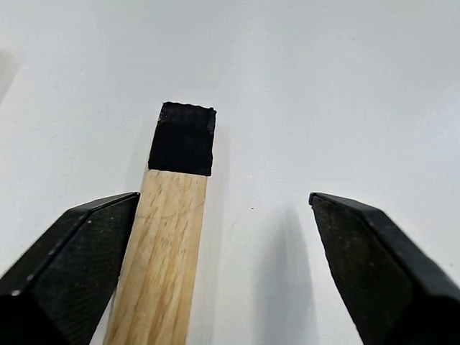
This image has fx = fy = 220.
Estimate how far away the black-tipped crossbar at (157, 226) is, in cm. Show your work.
Physical span ~ 2.6 cm
Opposite edges: (134, 221), (200, 235)
Span in the image = sqrt((200 - 134)**2 + (235 - 221)**2) = 67 px
Depth = focal length * physical span / span in the image = 220 * 2.6 / 67 = 8.5 cm
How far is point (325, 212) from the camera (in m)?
0.087
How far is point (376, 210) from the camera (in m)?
0.067
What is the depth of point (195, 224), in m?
0.088
